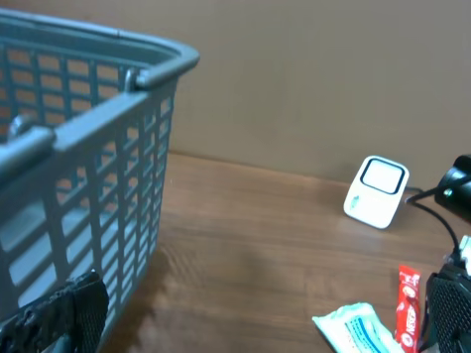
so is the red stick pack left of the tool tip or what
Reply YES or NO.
NO
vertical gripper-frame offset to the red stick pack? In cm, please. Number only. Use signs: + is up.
-27.7
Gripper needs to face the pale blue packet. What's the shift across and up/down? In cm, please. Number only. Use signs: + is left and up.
[-9.4, -25.1]
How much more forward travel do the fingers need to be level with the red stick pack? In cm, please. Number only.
20.0
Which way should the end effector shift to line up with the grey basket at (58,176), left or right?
left
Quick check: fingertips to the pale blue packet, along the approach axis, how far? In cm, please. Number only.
18.2
